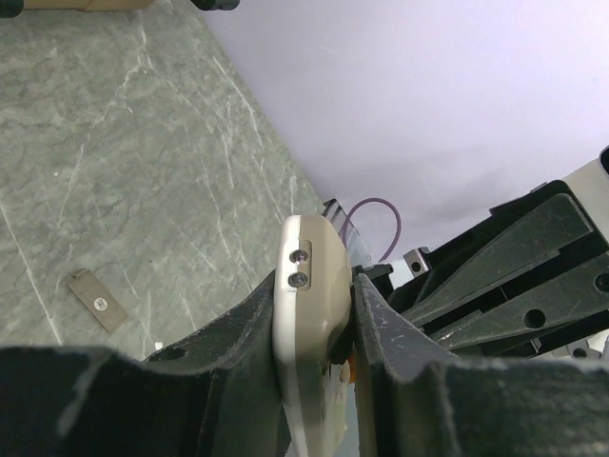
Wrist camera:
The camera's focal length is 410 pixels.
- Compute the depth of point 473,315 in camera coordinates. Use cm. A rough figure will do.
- I'd estimate 17 centimetres.
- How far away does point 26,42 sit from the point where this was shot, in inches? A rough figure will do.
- 16 inches or so.
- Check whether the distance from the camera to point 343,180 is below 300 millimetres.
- no
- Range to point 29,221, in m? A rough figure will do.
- I'd say 0.35 metres.
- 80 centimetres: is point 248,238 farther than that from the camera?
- no
